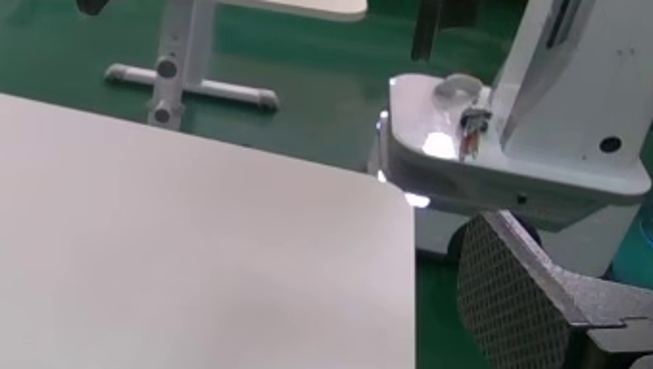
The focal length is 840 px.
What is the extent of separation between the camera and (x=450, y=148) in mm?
2026

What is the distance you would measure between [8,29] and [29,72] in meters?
0.316

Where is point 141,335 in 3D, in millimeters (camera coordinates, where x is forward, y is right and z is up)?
(648, -146, -120)

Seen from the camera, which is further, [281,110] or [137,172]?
[281,110]

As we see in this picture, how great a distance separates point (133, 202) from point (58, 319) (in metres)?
0.180

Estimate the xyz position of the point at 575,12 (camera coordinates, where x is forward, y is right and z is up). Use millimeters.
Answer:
(1849, 489, 350)

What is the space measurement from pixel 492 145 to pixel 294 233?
51.80 inches

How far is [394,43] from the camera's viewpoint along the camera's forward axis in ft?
11.183

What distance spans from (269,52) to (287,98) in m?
0.363

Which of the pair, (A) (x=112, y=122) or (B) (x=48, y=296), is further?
(A) (x=112, y=122)

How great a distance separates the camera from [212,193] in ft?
2.743

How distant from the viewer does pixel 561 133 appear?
6.530 ft

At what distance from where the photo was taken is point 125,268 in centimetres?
71.1

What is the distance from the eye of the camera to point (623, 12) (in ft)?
5.972

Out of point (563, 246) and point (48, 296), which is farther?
point (563, 246)

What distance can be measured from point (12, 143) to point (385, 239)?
39.2cm

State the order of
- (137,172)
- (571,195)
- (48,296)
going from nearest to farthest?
(48,296), (137,172), (571,195)

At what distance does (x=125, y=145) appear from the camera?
2.874ft

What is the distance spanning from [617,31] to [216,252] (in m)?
1.328

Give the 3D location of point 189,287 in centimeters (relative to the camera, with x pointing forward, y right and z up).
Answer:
(71.0, -11.8, -8.8)

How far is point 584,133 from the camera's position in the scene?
1.988m

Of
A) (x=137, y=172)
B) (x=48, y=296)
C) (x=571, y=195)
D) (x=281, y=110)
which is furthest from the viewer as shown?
(x=281, y=110)

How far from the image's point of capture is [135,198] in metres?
0.800
